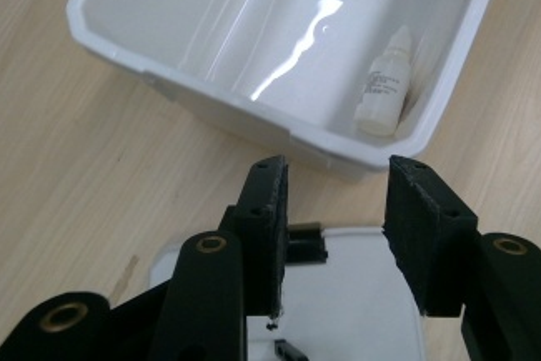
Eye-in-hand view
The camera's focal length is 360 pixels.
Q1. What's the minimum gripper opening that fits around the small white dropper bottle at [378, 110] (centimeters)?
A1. 3.1 centimeters

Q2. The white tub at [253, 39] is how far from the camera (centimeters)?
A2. 30.1 centimeters

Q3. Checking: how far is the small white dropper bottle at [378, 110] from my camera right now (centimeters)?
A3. 26.3 centimeters

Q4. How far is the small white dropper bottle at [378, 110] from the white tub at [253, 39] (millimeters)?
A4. 122 millimeters

